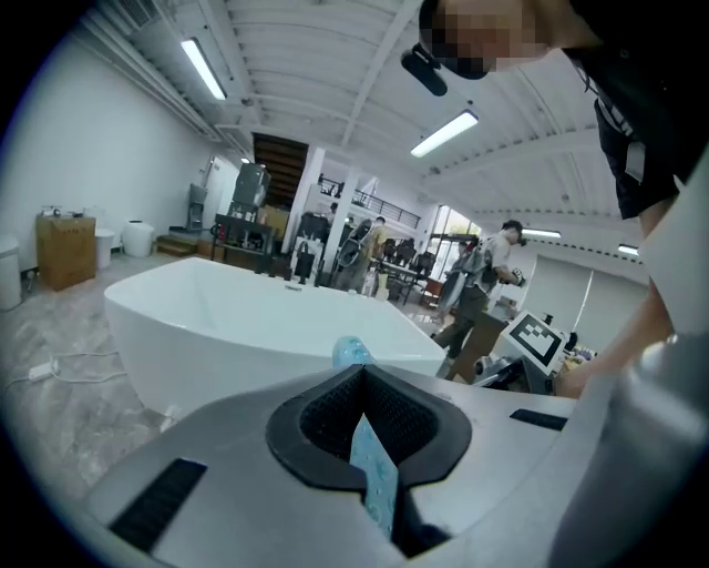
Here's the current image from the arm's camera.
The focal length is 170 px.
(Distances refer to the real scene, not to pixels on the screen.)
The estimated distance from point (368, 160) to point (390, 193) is 325 cm.
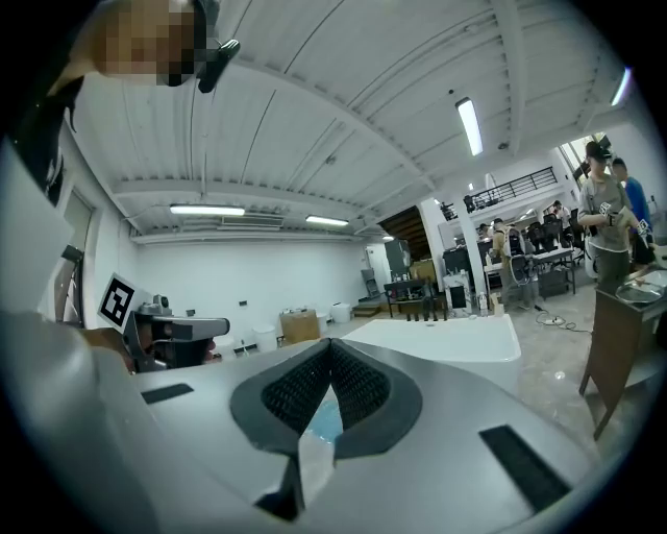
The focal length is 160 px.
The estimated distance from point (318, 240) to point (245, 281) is 244 cm.
